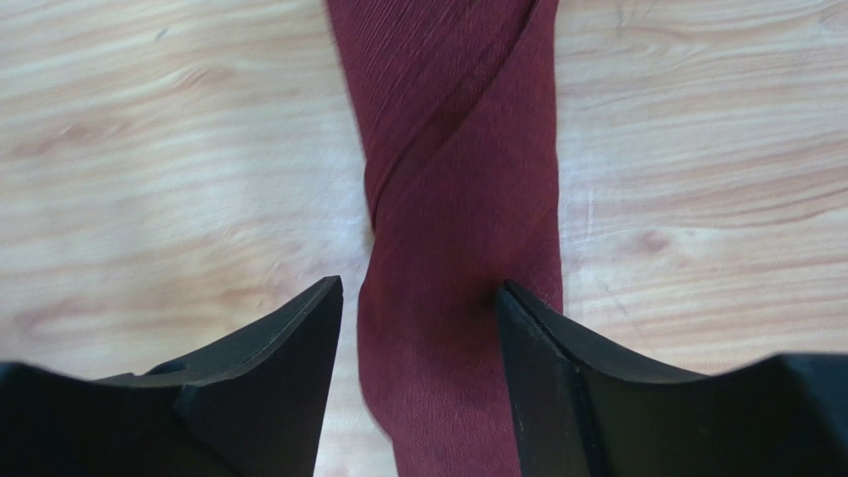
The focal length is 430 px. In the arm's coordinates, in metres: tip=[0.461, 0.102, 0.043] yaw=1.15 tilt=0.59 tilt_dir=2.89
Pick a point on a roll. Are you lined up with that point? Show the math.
Roll: pixel (419, 287)
Where the gripper would land: (418, 280)
Gap right in the picture ≈ 0.000 m
Gap up in the picture ≈ -0.003 m
Picture right, in the arm's axes = (cos(yaw), sin(yaw)) = (cos(1.15), sin(1.15)) = (0.408, 0.913)
Picture up, in the arm's axes = (-sin(yaw), cos(yaw)) = (-0.913, 0.408)
Move = gap right · picture right + gap up · picture up = 0.000 · (0.408, 0.913) + (-0.003) · (-0.913, 0.408) = (0.003, -0.001) m
Goal = tip + move = (0.461, 0.102) + (0.003, -0.001) = (0.464, 0.101) m
Distance to move = √(0.003² + (-0.001)²) = 0.003 m
Lined up (within 0.02 m)? 0.003 < 0.02, so yes
